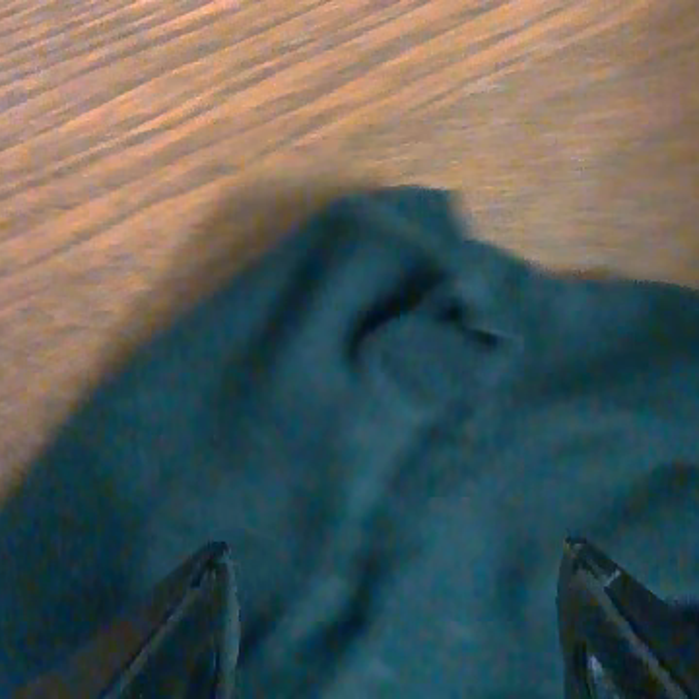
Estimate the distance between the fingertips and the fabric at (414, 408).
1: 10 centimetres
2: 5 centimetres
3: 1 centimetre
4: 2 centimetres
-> 2
